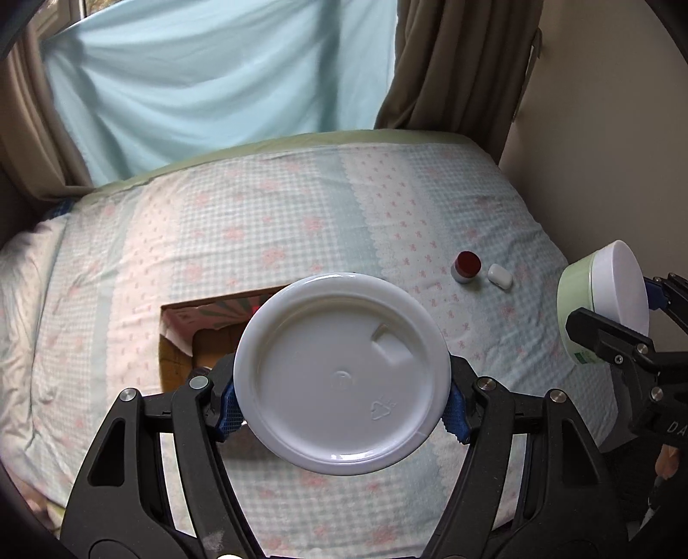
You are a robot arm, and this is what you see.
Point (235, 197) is 0.0 inches above the bed.
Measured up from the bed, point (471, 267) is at 1.2 inches.
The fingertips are 11.9 inches off the bed.
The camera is 17.0 inches above the bed.
